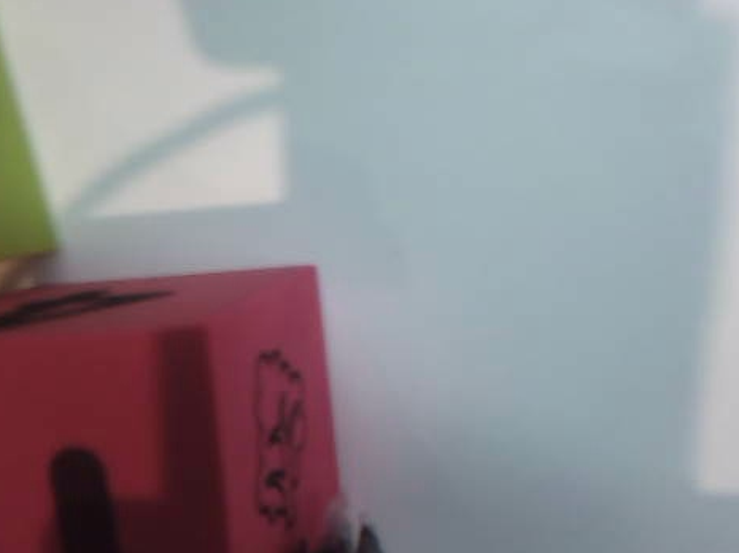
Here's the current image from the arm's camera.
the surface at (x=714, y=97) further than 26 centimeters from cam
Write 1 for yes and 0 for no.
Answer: 0
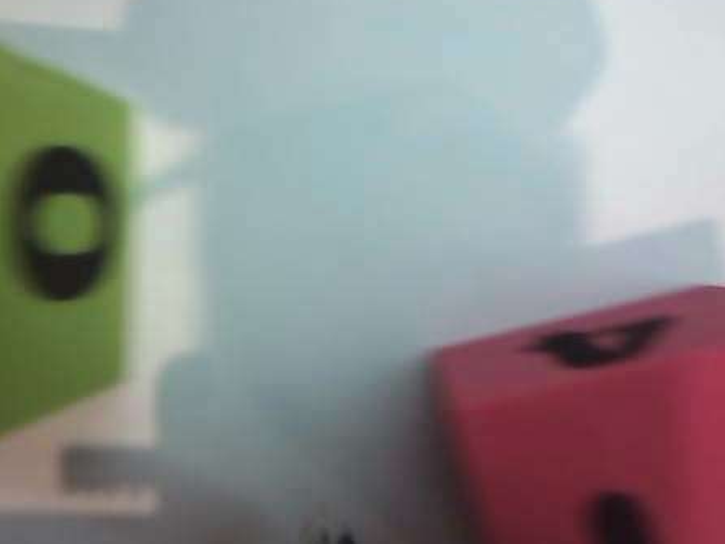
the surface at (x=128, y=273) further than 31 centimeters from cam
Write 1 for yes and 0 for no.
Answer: 0
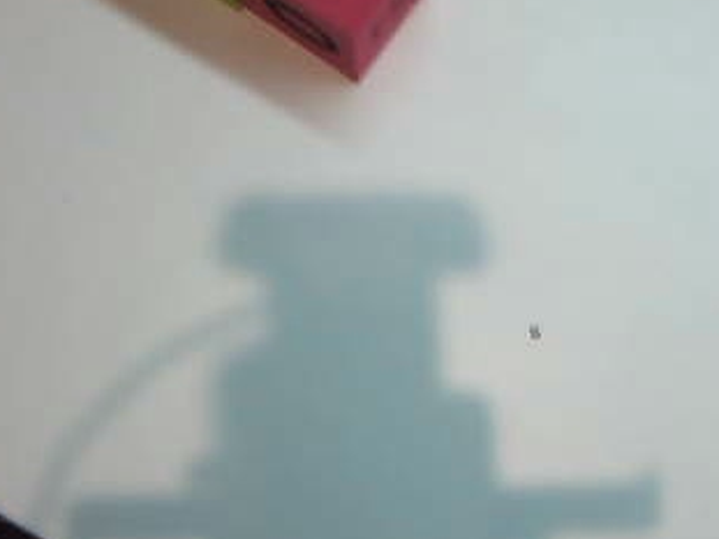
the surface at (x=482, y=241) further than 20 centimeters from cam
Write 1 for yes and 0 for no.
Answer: 1
